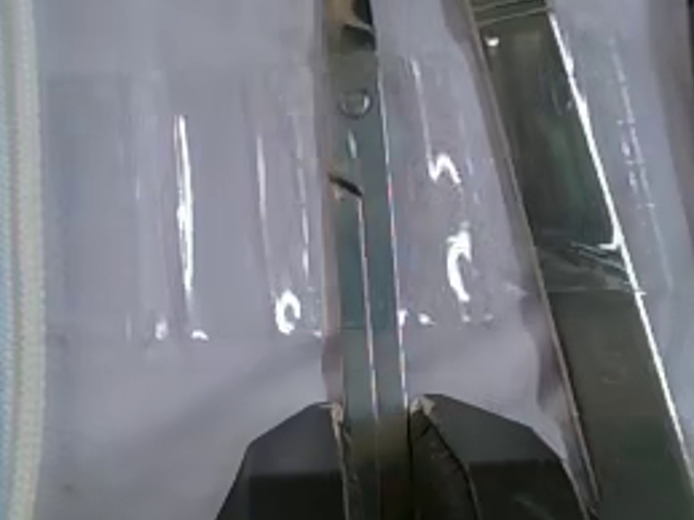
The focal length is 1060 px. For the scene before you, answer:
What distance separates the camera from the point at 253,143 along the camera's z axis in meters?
0.12

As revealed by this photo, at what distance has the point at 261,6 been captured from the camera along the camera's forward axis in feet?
0.41

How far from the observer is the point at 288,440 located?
0.09 metres

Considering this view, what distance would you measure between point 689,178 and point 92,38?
2.75 inches

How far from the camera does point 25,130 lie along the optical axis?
0.372 feet

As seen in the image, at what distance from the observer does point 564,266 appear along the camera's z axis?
113 mm

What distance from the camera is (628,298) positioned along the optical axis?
11.2 centimetres

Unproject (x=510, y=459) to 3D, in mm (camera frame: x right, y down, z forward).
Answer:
(13, 16, 83)

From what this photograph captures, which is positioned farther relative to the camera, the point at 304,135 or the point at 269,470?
the point at 304,135

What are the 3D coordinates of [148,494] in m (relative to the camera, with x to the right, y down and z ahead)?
(-0.020, 0.023, 0.103)

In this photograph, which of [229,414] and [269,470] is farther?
[229,414]

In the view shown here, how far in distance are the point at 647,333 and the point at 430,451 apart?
0.03m

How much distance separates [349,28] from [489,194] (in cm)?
2.6

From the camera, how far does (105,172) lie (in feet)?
0.39

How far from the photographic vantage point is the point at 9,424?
0.10 m

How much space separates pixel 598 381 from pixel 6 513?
2.34 inches

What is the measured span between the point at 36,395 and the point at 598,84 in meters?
0.07

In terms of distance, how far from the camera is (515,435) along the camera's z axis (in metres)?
0.09

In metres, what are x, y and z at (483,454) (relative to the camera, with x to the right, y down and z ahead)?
(0.011, 0.015, 0.084)
